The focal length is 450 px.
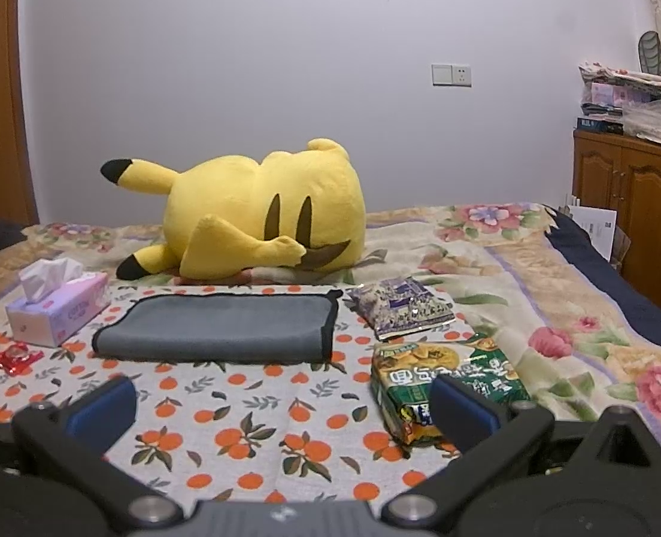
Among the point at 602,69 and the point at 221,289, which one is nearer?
the point at 221,289

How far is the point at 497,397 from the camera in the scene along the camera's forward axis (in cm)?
36.4

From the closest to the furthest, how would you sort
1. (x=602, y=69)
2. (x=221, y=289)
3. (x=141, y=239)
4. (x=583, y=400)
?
1. (x=583, y=400)
2. (x=221, y=289)
3. (x=141, y=239)
4. (x=602, y=69)

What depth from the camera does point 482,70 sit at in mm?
1661

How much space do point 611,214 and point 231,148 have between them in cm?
156.9

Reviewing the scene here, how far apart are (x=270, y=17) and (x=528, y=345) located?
1.627m

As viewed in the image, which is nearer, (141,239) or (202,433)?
(202,433)

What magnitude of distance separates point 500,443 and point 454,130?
1850mm

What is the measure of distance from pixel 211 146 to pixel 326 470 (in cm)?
167.8

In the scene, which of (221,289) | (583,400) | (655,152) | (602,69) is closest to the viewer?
(583,400)

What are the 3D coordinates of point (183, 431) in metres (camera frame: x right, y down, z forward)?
(-0.135, 0.152, 0.377)

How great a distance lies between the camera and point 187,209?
30.03 inches

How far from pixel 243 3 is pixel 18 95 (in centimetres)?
115.0

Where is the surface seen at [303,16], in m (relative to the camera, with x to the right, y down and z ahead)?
(-0.086, -1.031, 1.604)

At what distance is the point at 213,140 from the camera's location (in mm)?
1776

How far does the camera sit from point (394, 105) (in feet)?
5.653

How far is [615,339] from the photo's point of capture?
1.771 ft

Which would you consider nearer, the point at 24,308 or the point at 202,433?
the point at 202,433

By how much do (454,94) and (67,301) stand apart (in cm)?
165.4

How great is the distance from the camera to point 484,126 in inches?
68.38

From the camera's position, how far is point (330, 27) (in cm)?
162.0

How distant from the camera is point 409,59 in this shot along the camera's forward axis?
65.35 inches

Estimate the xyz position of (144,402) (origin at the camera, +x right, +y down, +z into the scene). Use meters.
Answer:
(-0.191, 0.140, 0.416)
